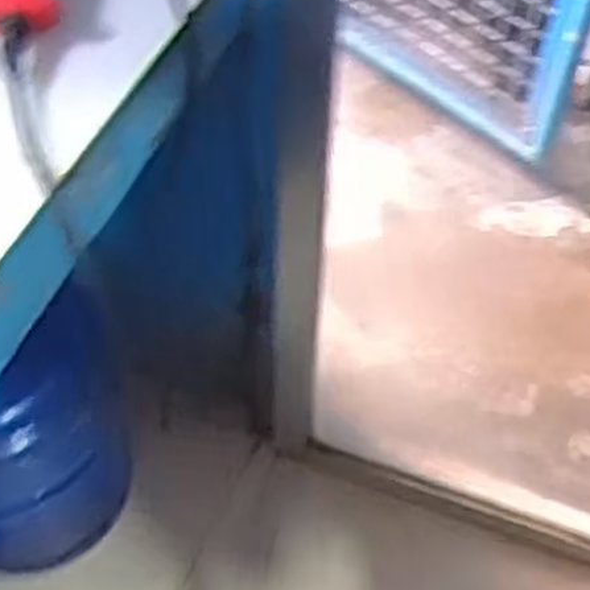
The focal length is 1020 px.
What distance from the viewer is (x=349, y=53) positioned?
2.24 metres

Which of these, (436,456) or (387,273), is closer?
(436,456)

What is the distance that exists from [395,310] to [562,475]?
38.1cm

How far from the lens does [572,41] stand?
1690 millimetres

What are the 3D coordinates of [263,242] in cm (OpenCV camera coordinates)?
(-3.8, -6.5, 125.0)

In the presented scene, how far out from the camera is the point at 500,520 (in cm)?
143.6

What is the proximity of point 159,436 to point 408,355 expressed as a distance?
0.47 metres

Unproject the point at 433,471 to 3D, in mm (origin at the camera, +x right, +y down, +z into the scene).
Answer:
(197, 251, 1454)

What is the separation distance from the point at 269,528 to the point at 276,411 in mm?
160

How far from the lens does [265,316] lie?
1.38 meters

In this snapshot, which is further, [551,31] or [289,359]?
[551,31]

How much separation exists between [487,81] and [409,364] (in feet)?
2.15

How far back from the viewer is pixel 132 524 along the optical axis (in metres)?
1.37

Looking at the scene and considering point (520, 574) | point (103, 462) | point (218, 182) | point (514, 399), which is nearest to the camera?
point (218, 182)

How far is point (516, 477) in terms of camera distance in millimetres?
1538

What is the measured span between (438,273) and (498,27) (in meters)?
0.49

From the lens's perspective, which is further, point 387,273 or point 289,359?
point 387,273

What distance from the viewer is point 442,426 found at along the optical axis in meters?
1.57

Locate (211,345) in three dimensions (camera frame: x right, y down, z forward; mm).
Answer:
(-105, 63, 1327)

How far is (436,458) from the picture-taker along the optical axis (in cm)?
151.3

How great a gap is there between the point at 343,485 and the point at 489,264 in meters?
0.58

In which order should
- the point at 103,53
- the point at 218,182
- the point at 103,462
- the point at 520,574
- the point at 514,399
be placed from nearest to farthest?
the point at 103,53
the point at 218,182
the point at 103,462
the point at 520,574
the point at 514,399

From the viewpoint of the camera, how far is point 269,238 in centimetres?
126.4
